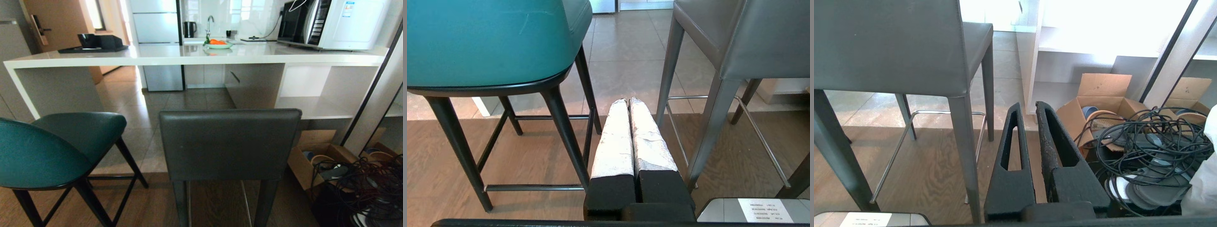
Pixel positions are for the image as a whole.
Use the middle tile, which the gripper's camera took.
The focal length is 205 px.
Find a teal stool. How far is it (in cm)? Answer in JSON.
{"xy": [486, 41], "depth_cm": 29.8}
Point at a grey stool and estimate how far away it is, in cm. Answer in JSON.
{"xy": [763, 37], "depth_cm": 33.9}
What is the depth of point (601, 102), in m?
1.20
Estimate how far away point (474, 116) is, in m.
1.14
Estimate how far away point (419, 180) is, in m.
0.85
